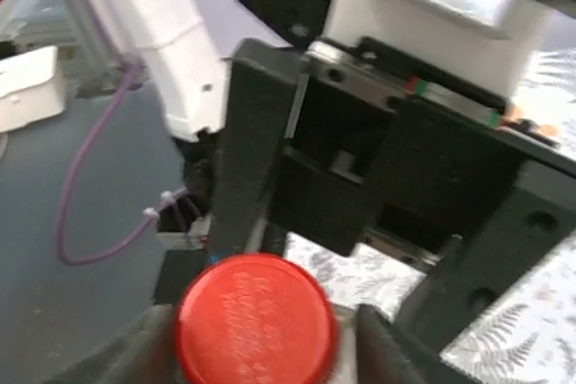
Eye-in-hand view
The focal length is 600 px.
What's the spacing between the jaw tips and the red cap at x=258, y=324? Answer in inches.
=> 0.3 inches
